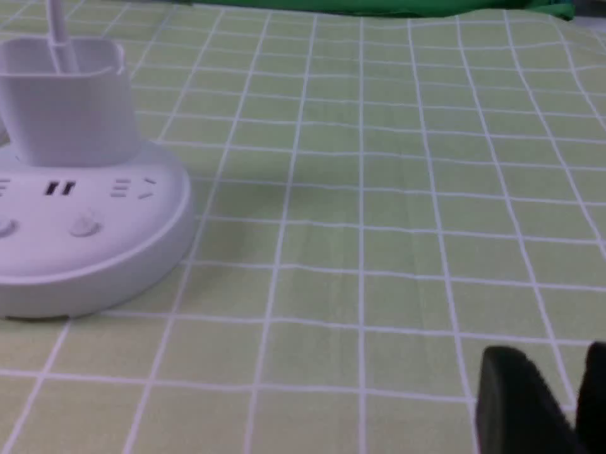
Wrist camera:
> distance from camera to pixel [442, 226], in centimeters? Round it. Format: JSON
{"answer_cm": 35}
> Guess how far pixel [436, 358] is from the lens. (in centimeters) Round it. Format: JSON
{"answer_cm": 28}
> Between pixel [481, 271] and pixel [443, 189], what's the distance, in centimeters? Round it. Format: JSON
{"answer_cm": 8}
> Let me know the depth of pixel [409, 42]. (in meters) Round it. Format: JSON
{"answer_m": 0.56}
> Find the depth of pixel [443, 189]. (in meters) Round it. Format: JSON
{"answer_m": 0.38}
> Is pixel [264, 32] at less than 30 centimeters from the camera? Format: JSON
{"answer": false}
